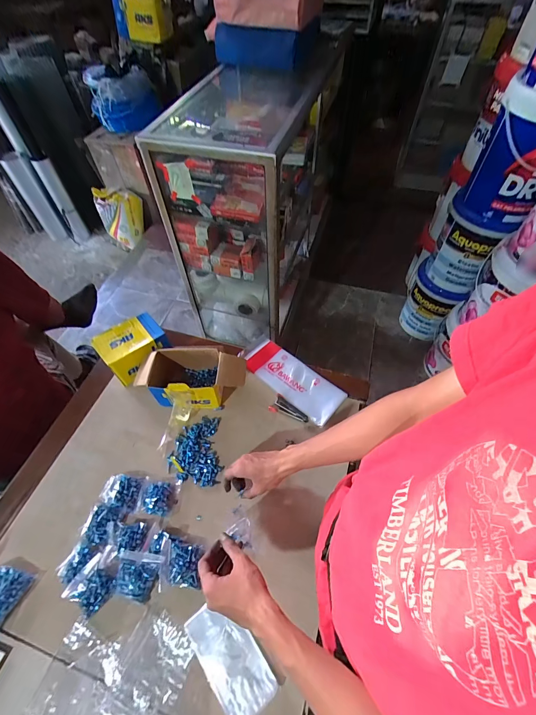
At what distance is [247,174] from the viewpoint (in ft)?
3.582

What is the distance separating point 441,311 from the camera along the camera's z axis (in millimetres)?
1595

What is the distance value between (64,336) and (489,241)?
211.8 centimetres

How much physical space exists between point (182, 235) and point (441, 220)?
4.005 ft

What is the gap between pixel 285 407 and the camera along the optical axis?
732 millimetres

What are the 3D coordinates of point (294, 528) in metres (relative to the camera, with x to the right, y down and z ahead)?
(0.051, 0.326, 0.605)

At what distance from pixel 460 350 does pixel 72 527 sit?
725 millimetres

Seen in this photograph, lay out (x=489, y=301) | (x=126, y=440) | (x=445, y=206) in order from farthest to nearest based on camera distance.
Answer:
(x=445, y=206)
(x=489, y=301)
(x=126, y=440)

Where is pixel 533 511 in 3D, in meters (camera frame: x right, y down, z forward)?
(0.156, 0.090, 0.186)

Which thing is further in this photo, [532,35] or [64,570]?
[532,35]

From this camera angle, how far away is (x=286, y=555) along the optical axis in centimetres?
57.4

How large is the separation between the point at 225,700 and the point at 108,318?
6.237 ft

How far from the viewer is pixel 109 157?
7.380 ft

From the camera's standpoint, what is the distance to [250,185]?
1089 millimetres

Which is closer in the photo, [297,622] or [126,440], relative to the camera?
[297,622]

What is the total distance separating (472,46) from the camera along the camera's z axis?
69.92 inches

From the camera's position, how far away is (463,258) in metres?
1.351

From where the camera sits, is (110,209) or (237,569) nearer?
(237,569)

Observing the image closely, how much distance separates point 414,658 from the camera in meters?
0.234

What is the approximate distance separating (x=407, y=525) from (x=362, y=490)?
10.3cm

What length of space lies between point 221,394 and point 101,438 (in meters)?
0.281

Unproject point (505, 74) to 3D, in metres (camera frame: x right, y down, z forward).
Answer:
(0.846, -1.010, 1.132)

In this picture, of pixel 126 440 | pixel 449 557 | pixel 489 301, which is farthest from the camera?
pixel 489 301
